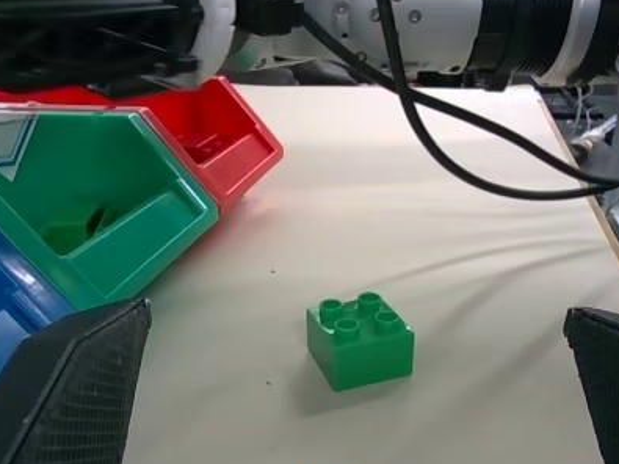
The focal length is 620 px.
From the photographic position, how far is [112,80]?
0.208m

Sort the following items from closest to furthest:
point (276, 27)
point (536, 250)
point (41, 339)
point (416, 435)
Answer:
1. point (41, 339)
2. point (416, 435)
3. point (276, 27)
4. point (536, 250)

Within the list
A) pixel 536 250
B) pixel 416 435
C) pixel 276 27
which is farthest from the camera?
pixel 536 250

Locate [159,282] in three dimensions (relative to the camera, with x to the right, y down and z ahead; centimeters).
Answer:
(-7.6, 2.6, 31.1)

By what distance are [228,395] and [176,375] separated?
2.5 centimetres

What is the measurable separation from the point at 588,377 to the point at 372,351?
13.6 cm

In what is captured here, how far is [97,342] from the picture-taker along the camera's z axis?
0.258 ft

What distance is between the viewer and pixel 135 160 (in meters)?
0.323

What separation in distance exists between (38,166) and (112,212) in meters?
0.052

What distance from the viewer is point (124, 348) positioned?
89 mm

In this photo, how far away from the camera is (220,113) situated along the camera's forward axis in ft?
1.384

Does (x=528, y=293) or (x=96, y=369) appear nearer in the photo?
(x=96, y=369)

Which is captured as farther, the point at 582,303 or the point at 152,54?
the point at 582,303

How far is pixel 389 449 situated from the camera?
19.6 cm

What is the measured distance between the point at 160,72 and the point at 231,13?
1.49 inches

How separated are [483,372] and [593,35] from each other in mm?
152

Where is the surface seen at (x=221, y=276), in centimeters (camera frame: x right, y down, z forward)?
(-4.5, 2.3, 31.6)

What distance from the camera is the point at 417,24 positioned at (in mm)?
270

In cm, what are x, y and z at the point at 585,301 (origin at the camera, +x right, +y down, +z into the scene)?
(12.6, 3.2, 27.8)

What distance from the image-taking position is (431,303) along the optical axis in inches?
11.11

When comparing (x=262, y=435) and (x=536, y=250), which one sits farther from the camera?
(x=536, y=250)

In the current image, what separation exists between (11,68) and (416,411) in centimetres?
16.7

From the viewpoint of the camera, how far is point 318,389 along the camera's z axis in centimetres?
22.8
